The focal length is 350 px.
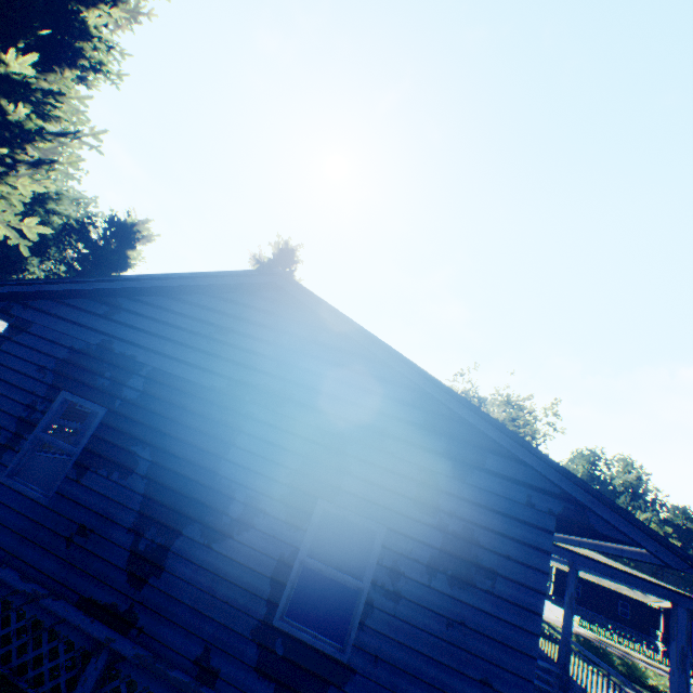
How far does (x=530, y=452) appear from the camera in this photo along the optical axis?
4.53 meters

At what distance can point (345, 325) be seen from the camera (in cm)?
559

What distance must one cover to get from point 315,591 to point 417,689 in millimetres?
6490

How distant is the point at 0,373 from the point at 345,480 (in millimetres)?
6762

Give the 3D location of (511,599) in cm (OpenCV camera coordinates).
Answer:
(208, 319, 437)

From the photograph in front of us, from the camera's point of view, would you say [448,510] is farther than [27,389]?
No

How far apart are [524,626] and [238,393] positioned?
5.05 meters

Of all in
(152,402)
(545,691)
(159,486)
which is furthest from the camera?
(545,691)

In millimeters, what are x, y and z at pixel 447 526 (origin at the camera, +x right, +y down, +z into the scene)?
(1390, 2476, 4758)

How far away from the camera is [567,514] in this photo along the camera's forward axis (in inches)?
184

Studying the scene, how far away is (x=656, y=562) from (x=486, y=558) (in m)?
1.94

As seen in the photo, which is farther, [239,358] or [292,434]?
[239,358]

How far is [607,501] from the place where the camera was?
4.17m

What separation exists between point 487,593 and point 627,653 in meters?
39.0

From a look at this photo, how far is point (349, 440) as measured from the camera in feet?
17.6

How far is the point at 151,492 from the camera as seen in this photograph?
5328mm

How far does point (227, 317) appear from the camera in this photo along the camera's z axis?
6.49 meters

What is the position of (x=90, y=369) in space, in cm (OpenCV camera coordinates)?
(-467, 42, 632)

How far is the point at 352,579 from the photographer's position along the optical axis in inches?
181

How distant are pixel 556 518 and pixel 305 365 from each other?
14.1 feet

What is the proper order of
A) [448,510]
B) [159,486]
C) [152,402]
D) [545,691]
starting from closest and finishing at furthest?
[448,510], [159,486], [152,402], [545,691]

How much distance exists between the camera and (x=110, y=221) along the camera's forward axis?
33.8 metres
